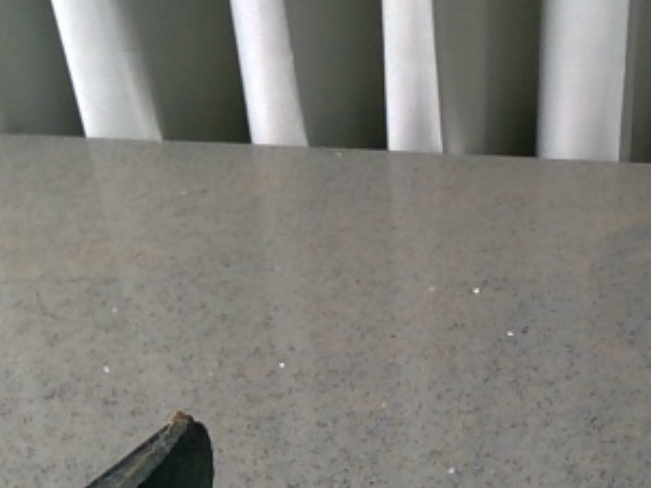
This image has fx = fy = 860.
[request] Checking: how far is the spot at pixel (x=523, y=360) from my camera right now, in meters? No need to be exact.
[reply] About 0.49 meters
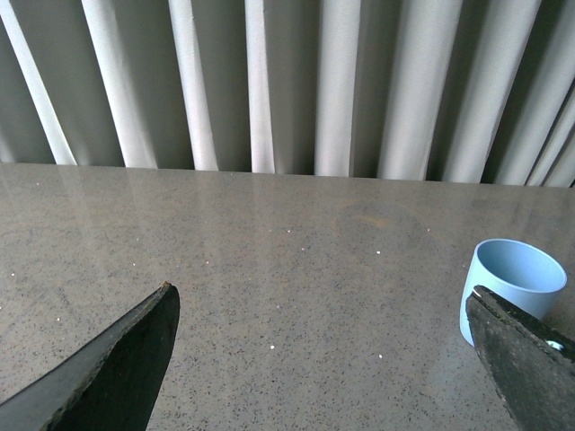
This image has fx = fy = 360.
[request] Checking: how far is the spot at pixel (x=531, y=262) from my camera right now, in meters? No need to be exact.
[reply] About 0.36 meters
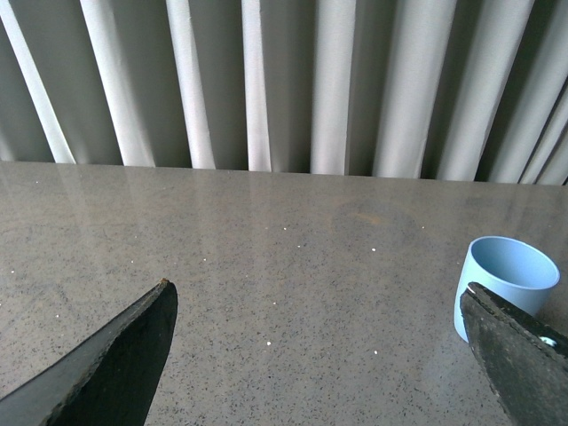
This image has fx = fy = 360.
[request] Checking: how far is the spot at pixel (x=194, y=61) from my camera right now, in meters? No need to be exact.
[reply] About 0.61 meters
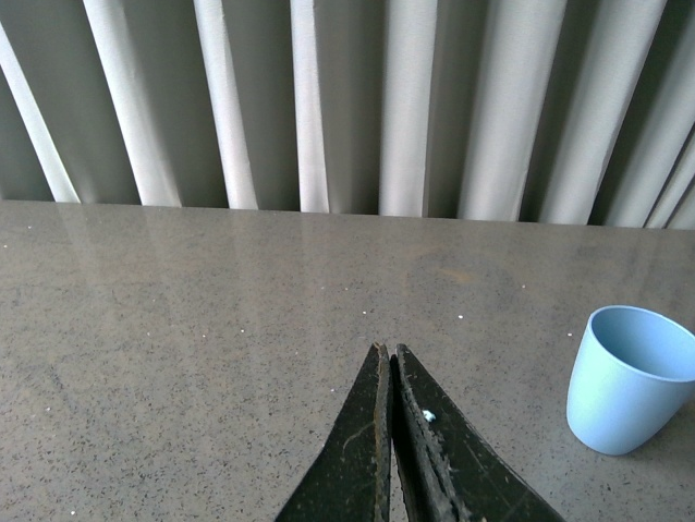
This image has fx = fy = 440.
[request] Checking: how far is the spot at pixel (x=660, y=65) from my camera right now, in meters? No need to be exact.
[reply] About 0.57 meters
